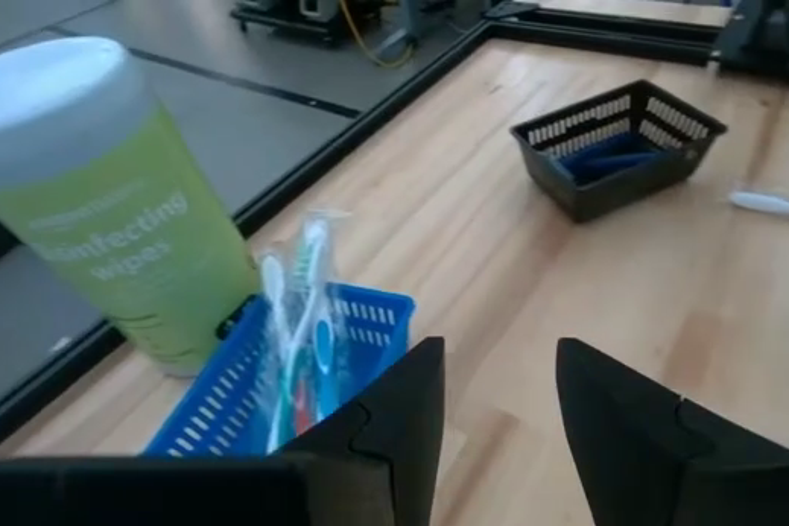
With respect to the fingers, the toothbrush near (750, 198) is located on the right.
Only counting the approach direction, the blue basket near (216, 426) is forward of the fingertip plane by 16.2 cm.
Measured against the claw, the blue basket lies left.
The end-effector-frame vertical offset from the gripper line to the blue basket comes out to 13.8 cm down.
Moving straight along its axis, the tool tip reaches the level of the toothbrush near (750, 198) after 32.5 cm.
